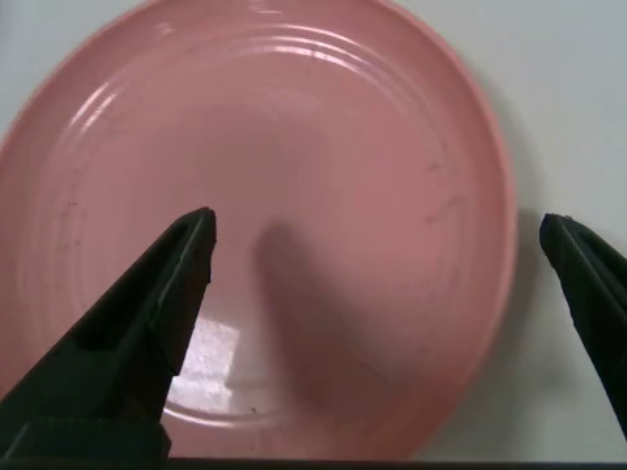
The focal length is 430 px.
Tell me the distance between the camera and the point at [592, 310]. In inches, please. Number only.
3.6
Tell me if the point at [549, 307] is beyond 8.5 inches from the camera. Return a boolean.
false
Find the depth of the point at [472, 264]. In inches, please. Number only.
5.5
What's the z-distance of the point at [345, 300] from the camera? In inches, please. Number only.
6.1
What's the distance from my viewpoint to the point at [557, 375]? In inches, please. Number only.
5.6
